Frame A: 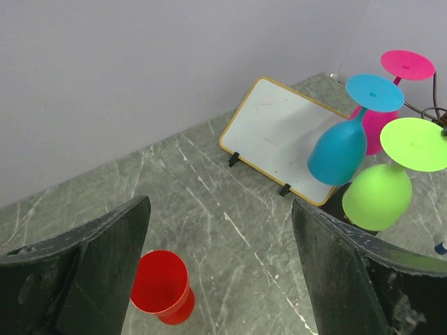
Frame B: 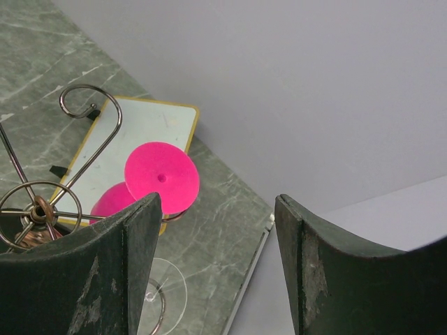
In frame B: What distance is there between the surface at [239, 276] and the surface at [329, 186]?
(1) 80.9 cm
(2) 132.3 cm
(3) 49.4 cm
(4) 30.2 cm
4
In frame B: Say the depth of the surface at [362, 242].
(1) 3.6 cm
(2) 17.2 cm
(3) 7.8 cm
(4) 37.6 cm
3
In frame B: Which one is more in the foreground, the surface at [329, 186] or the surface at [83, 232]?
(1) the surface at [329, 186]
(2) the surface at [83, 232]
2
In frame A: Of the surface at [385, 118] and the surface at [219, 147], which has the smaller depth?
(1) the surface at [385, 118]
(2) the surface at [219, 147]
1
